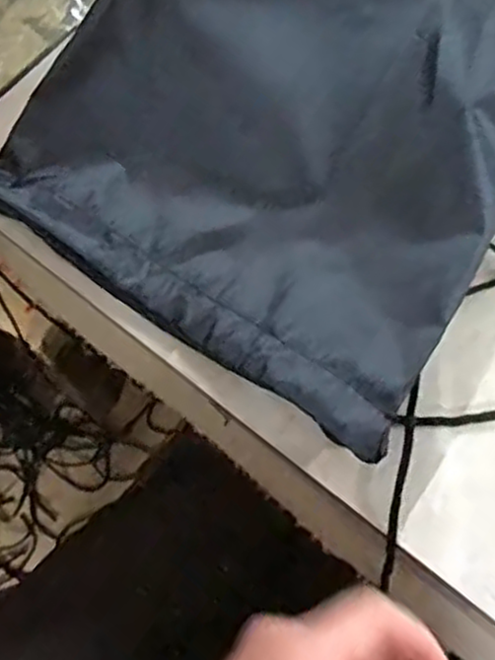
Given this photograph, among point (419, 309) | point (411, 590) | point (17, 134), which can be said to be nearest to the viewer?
point (419, 309)

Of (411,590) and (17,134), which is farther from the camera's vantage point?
(411,590)

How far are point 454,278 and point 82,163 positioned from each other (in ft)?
0.709

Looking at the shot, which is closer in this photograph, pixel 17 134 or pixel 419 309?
pixel 419 309

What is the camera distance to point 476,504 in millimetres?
377

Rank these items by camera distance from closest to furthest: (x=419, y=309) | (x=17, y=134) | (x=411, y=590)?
(x=419, y=309)
(x=17, y=134)
(x=411, y=590)

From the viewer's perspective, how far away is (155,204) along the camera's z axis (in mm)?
410

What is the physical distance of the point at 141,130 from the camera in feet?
1.351

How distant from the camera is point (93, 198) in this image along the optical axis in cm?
40.5

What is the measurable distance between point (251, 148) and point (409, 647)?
0.254 m

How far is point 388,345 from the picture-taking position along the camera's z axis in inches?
14.32

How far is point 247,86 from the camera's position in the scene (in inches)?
16.11

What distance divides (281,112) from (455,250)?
4.92 inches

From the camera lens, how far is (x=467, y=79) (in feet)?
1.312

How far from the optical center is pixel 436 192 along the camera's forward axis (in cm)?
39.1

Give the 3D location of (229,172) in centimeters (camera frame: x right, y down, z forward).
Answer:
(-1.1, -9.3, 41.5)

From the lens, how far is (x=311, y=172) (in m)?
0.409

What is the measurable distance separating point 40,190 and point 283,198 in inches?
5.54

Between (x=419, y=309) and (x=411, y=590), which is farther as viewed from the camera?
(x=411, y=590)

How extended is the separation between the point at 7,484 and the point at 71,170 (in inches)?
28.99

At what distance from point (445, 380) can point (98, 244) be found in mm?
199

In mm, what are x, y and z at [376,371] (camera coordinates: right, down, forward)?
(61, 17, 357)

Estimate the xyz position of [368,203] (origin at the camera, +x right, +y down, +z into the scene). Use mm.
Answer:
(68, -72, 402)
